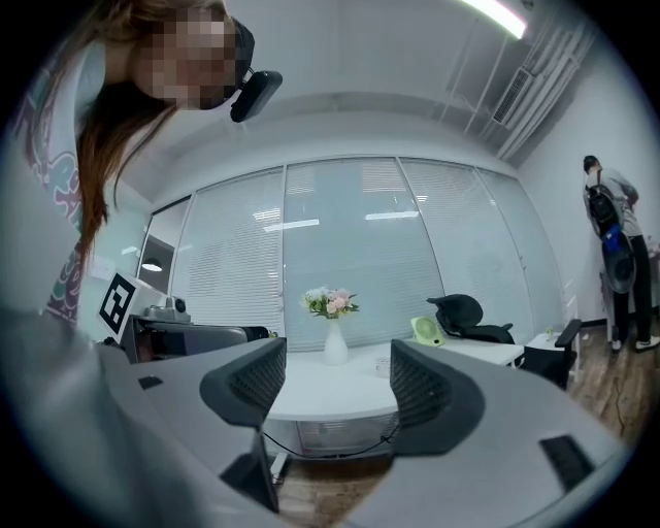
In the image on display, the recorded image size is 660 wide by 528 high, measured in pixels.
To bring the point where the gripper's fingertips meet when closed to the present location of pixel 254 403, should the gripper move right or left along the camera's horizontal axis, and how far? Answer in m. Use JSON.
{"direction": "left", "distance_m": 0.031}

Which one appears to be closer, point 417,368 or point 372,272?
point 417,368

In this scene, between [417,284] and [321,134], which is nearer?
[417,284]

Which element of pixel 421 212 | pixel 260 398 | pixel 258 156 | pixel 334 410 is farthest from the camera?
pixel 258 156

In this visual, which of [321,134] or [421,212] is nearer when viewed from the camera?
[421,212]

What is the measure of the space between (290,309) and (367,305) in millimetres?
483

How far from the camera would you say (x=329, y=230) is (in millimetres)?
1085

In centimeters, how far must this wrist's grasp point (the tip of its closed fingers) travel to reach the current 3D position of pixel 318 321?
85.6

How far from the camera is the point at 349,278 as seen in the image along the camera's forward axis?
987 mm

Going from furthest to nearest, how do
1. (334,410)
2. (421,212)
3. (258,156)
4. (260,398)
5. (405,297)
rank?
1. (258,156)
2. (421,212)
3. (405,297)
4. (334,410)
5. (260,398)

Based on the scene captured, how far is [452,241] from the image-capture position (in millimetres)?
1039

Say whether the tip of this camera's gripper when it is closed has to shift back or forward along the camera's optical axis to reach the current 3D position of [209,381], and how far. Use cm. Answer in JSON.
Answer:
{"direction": "back", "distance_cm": 6.9}

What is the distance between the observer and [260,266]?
1.022m

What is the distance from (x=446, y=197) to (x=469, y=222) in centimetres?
31.0

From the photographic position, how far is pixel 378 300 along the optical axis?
0.946 metres

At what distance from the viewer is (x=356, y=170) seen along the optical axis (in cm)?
126.2

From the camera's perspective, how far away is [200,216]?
1.205 m

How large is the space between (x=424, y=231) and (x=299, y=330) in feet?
3.701

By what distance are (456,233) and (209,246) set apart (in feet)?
6.696

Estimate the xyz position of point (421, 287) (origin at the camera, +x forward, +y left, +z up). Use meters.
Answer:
(0.956, -0.592, -0.128)

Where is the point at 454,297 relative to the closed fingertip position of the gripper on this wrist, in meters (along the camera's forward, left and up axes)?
(0.454, -0.526, -0.073)

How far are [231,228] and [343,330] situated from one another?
1174 millimetres

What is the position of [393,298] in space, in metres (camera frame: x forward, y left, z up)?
(0.946, -0.386, -0.195)

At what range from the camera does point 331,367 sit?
0.571m

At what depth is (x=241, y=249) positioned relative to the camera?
3.516 ft

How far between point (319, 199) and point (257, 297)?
0.863m

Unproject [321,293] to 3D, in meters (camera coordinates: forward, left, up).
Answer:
(0.611, 0.046, -0.101)
